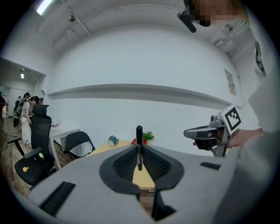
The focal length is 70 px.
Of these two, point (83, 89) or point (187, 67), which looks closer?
point (187, 67)

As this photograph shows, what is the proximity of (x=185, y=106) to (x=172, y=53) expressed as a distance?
2.598ft

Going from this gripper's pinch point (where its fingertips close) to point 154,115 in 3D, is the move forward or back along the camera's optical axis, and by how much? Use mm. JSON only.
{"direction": "forward", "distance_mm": 779}

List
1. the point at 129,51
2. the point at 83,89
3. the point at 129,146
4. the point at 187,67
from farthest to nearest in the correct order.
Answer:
the point at 83,89 > the point at 129,51 > the point at 187,67 > the point at 129,146

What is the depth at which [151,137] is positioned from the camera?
860mm

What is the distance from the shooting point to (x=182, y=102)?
0.870 meters

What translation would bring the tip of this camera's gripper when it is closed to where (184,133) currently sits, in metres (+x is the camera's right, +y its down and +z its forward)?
(0.144, 0.022, 0.085)

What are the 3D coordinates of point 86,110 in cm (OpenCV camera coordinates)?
(-91.4, -2.4, 95.4)

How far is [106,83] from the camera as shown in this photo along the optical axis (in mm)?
770

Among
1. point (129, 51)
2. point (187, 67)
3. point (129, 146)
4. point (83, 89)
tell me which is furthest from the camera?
point (83, 89)

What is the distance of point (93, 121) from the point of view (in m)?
0.940

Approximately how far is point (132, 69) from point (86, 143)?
1.465 meters

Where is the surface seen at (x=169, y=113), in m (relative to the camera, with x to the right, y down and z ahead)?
(0.422, 0.023, 0.878)

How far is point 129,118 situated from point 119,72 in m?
0.635

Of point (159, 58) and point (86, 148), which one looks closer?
point (159, 58)

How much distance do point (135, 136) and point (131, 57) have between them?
1106 millimetres

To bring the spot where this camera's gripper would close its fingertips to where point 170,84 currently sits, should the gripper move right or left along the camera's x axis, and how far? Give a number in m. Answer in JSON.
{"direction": "right", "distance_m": 0.362}

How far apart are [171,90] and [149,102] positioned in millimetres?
348

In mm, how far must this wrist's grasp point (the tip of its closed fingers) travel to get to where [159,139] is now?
876

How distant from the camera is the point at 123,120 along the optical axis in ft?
2.992

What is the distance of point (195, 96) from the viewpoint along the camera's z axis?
857 millimetres

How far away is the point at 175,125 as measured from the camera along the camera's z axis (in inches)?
34.19

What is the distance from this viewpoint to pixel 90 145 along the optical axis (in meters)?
0.942

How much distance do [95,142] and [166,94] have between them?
1344 mm

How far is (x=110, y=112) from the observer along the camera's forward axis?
36.45 inches

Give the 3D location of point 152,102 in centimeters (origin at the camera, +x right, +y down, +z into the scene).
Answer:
(16.8, -12.8, 89.4)

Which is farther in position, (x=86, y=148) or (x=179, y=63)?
(x=86, y=148)
